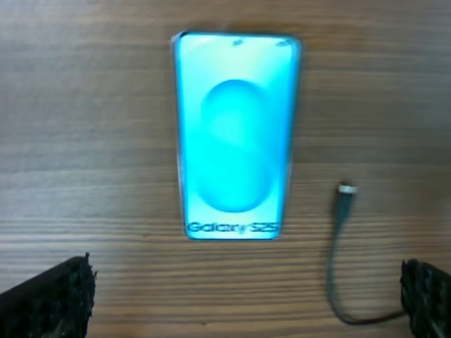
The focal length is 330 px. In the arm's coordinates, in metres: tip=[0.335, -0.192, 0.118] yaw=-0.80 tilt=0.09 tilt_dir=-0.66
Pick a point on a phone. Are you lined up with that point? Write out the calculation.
Phone: at (236, 67)
Going straight down, the gripper lands at: (236, 130)
Offset right in the picture ≈ 0.001 m
Offset up in the picture ≈ 0.038 m
Picture right, in the arm's axes = (cos(yaw), sin(yaw)) = (cos(-0.80), sin(-0.80)) = (0.697, -0.717)
Picture up, in the arm's axes = (-sin(yaw), cos(yaw)) = (0.717, 0.697)
Move = offset right × picture right + offset up × picture up = 0.001 × (0.697, -0.717) + 0.038 × (0.717, 0.697) = (0.028, 0.026) m
Goal = tip + move = (0.335, -0.192) + (0.028, 0.026) = (0.363, -0.166) m
Distance to move = √(0.028² + 0.026²) = 0.038 m
Lined up (within 0.02 m)? 0.038 ≥ 0.02, so no
